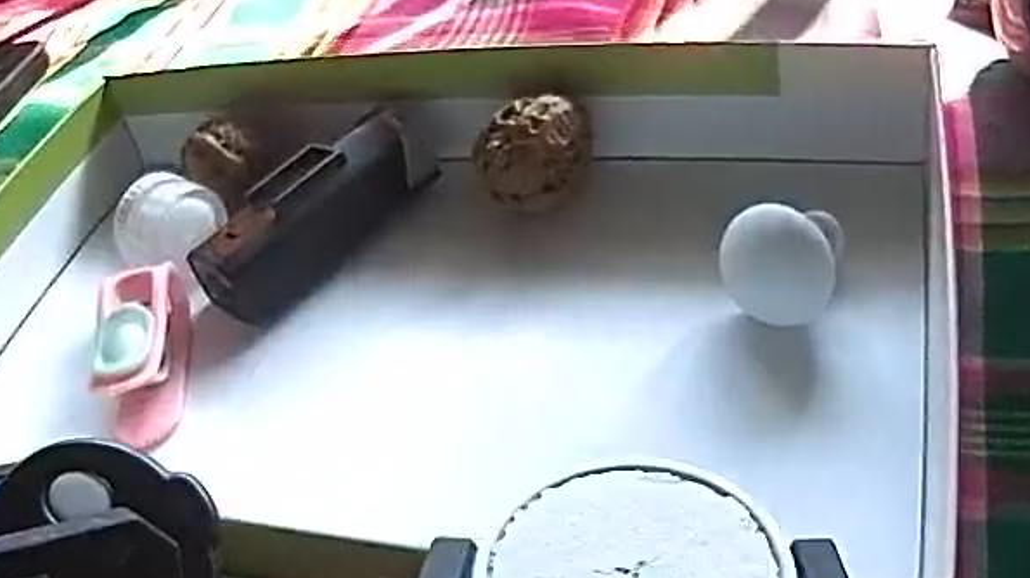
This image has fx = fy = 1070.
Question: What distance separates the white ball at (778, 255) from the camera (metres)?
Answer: About 0.21 metres.

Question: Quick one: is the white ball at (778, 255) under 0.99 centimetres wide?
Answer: No.

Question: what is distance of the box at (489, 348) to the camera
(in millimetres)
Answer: About 234 millimetres.

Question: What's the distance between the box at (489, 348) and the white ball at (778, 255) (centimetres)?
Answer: About 7 centimetres.

